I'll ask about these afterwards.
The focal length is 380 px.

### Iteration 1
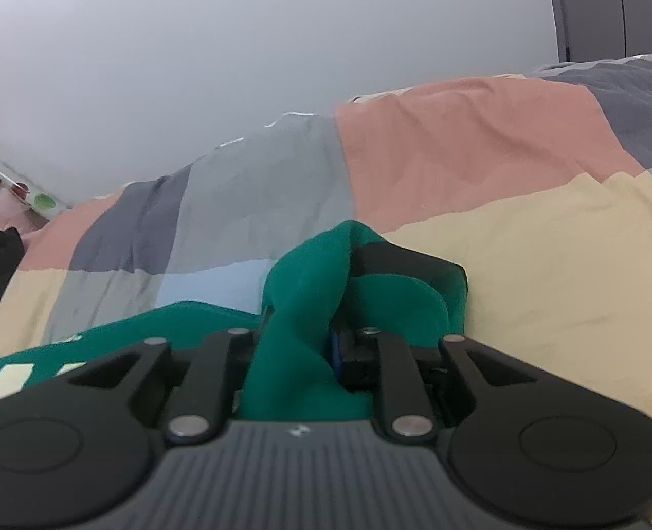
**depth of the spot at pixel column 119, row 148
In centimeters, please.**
133.3 cm.

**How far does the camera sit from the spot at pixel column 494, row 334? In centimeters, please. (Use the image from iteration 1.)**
17.8 cm.


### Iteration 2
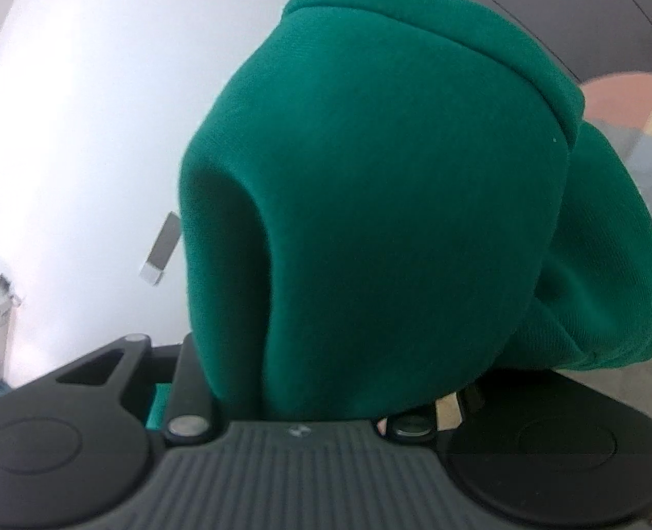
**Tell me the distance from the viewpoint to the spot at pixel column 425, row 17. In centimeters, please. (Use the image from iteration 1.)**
107.5 cm.

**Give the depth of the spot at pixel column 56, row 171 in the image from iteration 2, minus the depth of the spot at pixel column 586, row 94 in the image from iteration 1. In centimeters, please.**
112.1 cm.

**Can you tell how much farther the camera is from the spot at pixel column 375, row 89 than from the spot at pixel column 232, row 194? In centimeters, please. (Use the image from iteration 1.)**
94.4 cm.

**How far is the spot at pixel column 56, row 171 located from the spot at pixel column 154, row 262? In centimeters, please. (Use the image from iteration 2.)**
63.3 cm.

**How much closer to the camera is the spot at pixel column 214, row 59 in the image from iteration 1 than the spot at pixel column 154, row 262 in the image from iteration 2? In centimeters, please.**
37.2 cm.

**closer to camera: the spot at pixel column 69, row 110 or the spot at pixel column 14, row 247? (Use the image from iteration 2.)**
The spot at pixel column 69, row 110.

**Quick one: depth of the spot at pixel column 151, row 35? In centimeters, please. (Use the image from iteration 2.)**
117.2 cm.

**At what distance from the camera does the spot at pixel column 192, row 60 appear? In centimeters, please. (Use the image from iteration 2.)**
121.7 cm.

